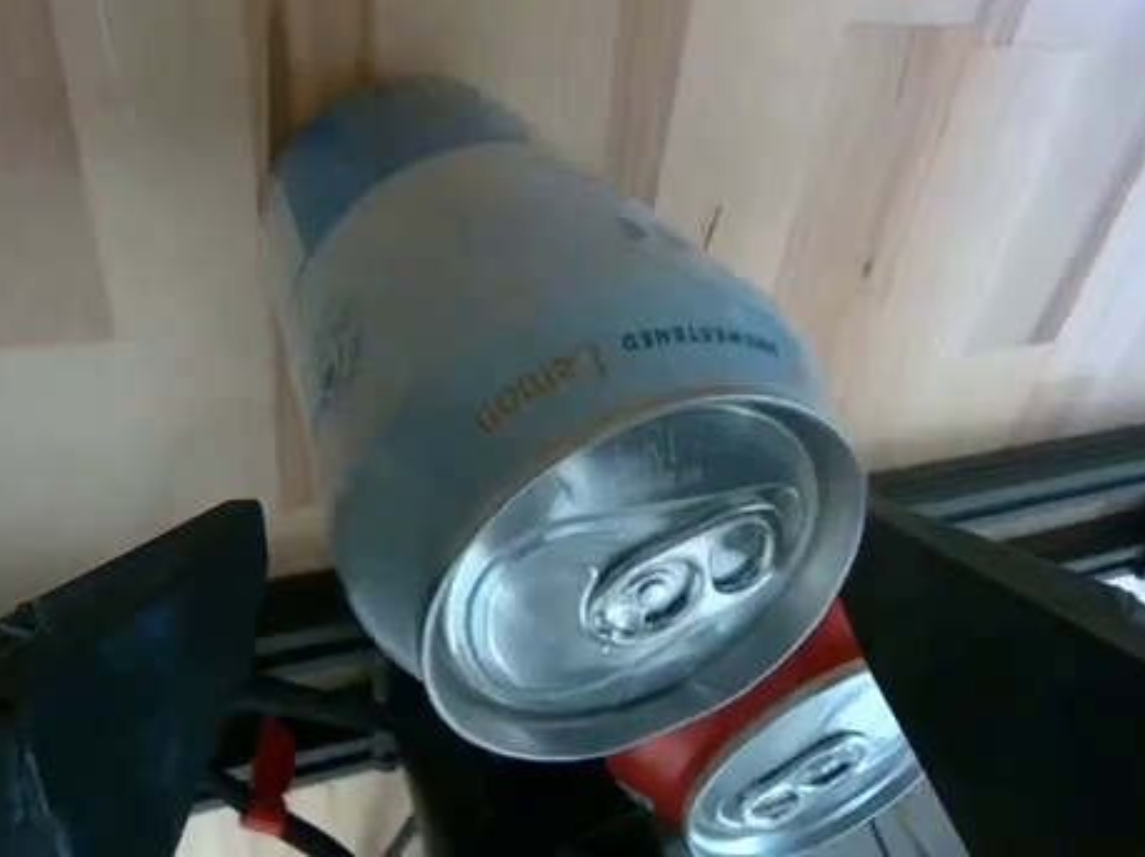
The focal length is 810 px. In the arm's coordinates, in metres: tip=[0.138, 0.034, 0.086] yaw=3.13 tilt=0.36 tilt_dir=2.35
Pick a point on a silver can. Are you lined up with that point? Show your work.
Silver can: at (521, 433)
Going straight down, the gripper lands at: (576, 544)
Offset right in the image ~ -0.013 m
Offset up in the image ~ 0.034 m
Image right, in the arm's axes = (cos(yaw), sin(yaw)) = (cos(3.13), sin(3.13)) = (-1.000, 0.012)
Image up, in the arm's axes = (-sin(yaw), cos(yaw)) = (-0.012, -1.000)
Move = offset right * image right + offset up * image up = -0.013 * (-1.000, 0.012) + 0.034 * (-0.012, -1.000) = (0.013, -0.034) m
Goal = tip + move = (0.138, 0.034) + (0.013, -0.034) = (0.151, 0.000) m
Distance to move = sqrt(0.013**2 + (-0.034)**2) = 0.036 m
Lined up (within 0.02 m)? 0.036 >= 0.02, so no
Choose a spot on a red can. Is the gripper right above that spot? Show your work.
Red can: at (811, 770)
Going straight down, the gripper lands at: (576, 544)
Offset right in the image ~ 0.046 m
Offset up in the image ~ -0.060 m
Image right, in the arm's axes = (cos(yaw), sin(yaw)) = (cos(3.13), sin(3.13)) = (-1.000, 0.012)
Image up, in the arm's axes = (-sin(yaw), cos(yaw)) = (-0.012, -1.000)
Move = offset right * image right + offset up * image up = 0.046 * (-1.000, 0.012) + (-0.060) * (-0.012, -1.000) = (-0.045, 0.061) m
Goal = tip + move = (0.138, 0.034) + (-0.045, 0.061) = (0.093, 0.095) m
Distance to move = sqrt((-0.045)**2 + 0.061**2) = 0.076 m
Lined up (within 0.02 m)? 0.076 >= 0.02, so no
